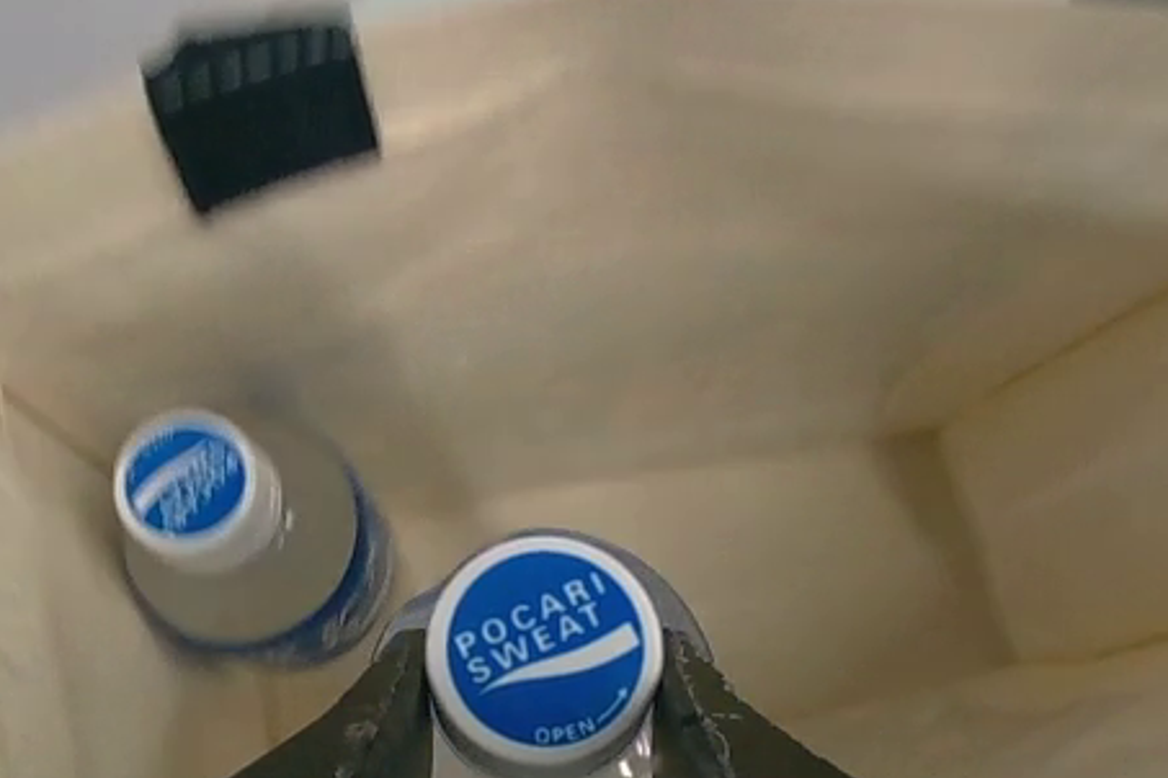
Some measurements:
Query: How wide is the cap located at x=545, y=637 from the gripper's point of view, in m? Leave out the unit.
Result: 0.030
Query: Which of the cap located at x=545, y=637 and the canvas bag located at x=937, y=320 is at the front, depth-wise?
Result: cap
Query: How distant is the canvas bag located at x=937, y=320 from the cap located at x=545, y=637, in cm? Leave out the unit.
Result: 22.7
